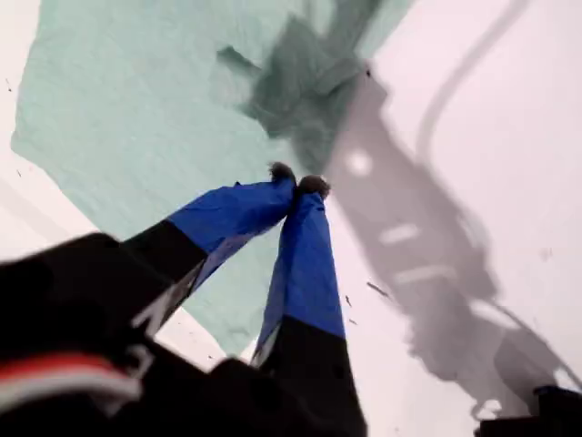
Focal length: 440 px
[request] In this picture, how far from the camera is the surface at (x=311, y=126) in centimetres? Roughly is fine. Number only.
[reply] 26
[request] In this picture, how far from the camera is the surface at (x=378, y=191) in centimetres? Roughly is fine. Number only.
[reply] 26
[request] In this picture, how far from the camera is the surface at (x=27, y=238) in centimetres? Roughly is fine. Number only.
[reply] 43
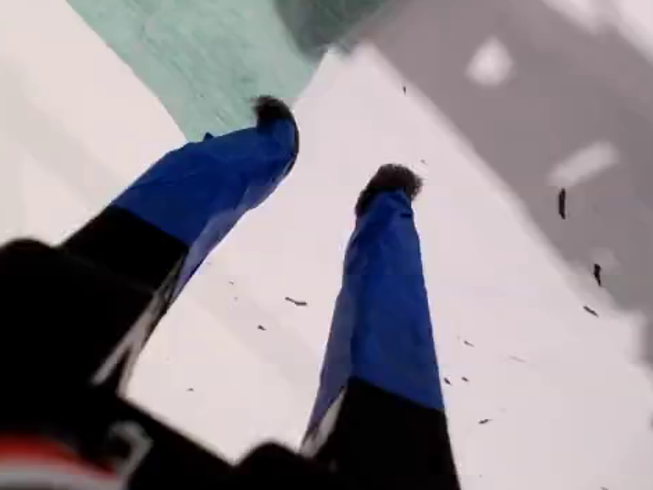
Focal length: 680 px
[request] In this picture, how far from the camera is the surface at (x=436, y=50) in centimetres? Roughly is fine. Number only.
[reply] 20
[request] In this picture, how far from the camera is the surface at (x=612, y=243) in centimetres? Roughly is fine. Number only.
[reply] 21
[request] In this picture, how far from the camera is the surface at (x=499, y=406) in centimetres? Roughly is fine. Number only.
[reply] 28
